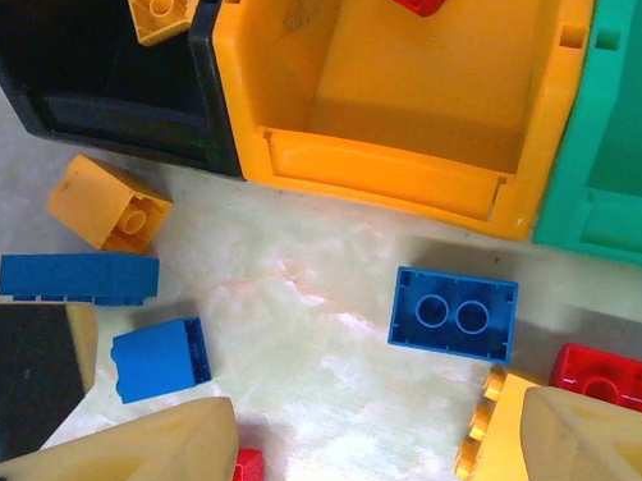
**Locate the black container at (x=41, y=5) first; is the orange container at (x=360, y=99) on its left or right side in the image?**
Right

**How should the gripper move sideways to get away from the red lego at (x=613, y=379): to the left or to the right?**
Left

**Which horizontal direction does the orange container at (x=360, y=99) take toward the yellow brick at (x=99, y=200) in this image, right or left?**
Left

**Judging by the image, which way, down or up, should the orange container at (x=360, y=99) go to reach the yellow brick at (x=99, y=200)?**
Down

